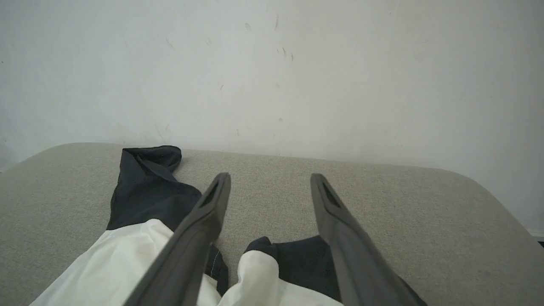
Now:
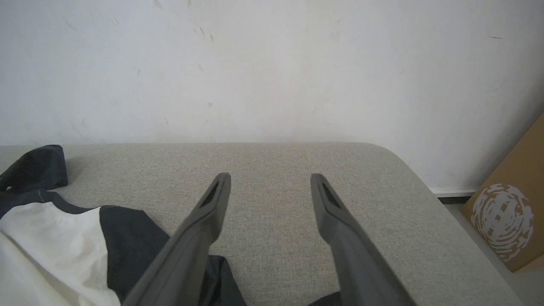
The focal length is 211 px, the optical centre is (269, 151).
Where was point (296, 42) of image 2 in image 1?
[377, 62]
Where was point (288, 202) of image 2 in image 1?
[369, 227]
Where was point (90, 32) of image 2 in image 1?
[186, 51]
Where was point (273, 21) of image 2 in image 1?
[356, 41]
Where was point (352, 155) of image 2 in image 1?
[434, 183]
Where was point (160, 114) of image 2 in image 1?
[233, 125]
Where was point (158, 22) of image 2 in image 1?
[246, 43]
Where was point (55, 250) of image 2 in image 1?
[153, 243]
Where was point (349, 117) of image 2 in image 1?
[426, 141]
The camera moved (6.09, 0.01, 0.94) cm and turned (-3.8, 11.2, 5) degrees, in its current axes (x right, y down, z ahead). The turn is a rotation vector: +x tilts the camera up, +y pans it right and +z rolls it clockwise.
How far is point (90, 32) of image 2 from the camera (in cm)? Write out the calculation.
Same point in image 1: (186, 51)
Lens distortion: too large to triangulate
Estimated depth ≈ 42.2 cm
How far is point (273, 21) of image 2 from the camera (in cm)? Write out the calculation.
Same point in image 1: (356, 41)
Lens distortion: small
With the camera's turn undone = (356, 41) rotated by (3.8, -11.2, -5) degrees = (303, 24)
Parallax in x = 303 - 273 = 30 px
Pixels from centre = 303 - 269 = 34 px
Depth = (focal length · move right - pixels from centre · move ahead) / parallax = (211 · 6.09 - 34 · 0.94) / 30 = (1284.99 - 31.96) / 30 = 1253.03 / 30 = 41.8 cm
